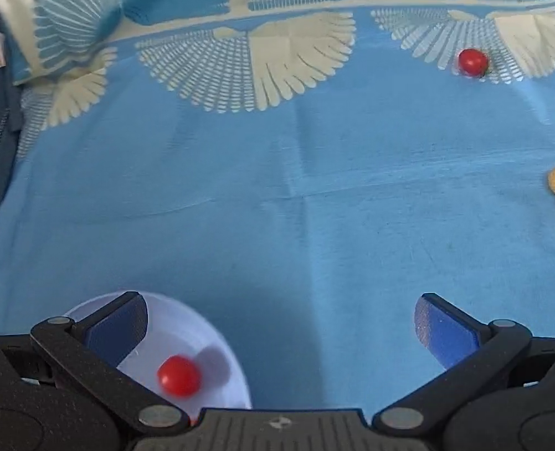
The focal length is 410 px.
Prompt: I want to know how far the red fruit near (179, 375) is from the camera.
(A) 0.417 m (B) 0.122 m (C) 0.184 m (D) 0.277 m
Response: (D)

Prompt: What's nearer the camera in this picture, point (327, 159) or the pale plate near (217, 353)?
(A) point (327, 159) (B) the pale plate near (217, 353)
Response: (B)

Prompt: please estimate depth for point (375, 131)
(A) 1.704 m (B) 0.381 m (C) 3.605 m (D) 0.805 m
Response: (B)

